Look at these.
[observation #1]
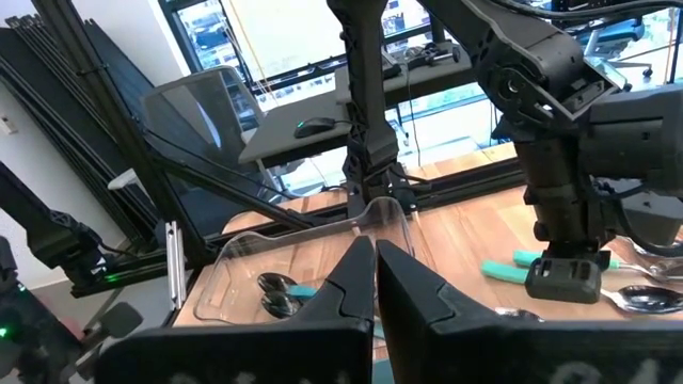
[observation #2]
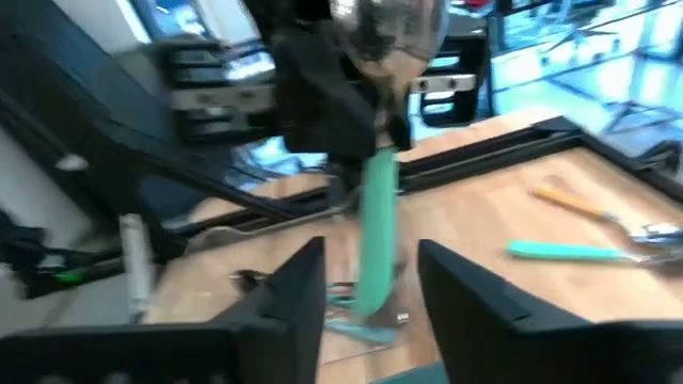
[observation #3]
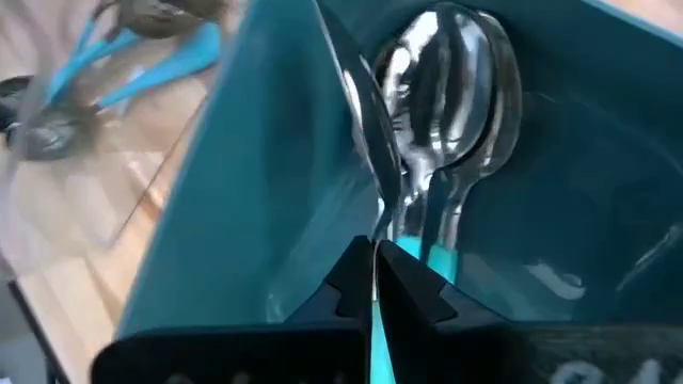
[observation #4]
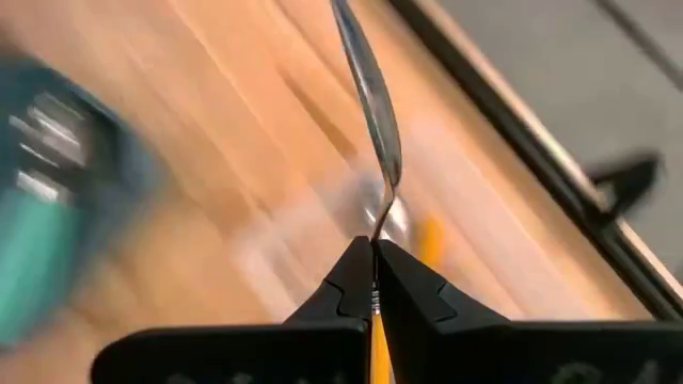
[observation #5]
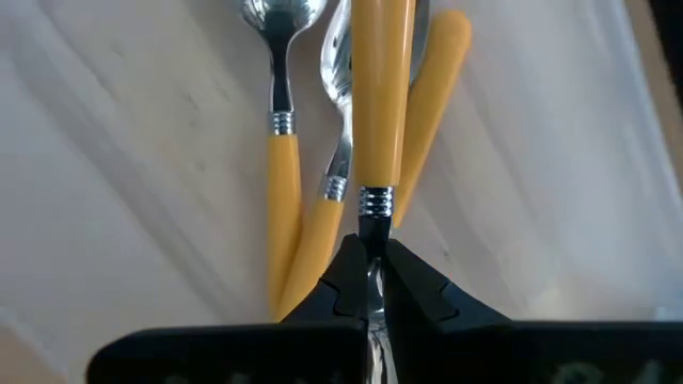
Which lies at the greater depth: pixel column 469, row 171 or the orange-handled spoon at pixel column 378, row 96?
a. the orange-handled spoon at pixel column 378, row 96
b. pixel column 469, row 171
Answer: b
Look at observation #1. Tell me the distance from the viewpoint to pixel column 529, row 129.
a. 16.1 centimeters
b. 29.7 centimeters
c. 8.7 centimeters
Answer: b
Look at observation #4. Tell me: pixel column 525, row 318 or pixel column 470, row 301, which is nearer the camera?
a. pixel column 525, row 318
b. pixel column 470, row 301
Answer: b
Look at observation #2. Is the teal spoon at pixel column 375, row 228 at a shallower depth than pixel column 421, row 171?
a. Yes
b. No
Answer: a
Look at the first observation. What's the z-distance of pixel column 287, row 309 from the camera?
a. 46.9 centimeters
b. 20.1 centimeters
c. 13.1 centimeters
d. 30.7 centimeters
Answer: a
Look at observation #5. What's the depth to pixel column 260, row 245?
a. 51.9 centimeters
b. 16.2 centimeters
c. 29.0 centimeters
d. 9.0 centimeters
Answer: b
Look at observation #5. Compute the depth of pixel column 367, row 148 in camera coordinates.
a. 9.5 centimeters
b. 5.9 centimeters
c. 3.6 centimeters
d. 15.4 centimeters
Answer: a
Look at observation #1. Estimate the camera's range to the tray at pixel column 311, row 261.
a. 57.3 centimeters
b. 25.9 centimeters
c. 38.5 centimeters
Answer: a
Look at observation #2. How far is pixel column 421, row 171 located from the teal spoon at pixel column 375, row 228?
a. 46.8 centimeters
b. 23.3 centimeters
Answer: a
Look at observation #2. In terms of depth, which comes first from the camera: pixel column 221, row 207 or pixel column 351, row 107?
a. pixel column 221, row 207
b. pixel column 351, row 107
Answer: b
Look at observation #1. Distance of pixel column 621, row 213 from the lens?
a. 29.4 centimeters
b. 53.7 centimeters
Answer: a
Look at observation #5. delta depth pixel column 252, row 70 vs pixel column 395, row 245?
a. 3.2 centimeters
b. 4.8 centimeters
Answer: b
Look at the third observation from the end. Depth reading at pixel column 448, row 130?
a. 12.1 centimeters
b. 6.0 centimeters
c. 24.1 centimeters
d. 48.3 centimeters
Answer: a
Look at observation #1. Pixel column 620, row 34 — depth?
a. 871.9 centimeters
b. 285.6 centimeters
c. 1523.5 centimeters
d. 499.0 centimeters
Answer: b
